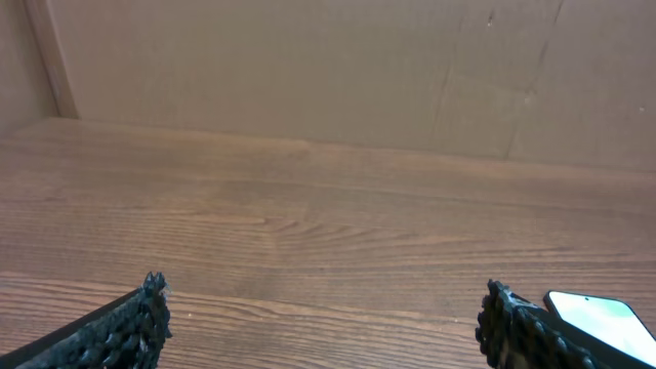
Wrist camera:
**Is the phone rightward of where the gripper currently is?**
Yes

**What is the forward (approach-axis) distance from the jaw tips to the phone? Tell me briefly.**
Looks like 14.8 cm.

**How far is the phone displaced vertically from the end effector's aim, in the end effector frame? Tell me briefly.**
Shift 16.8 cm down to line up.

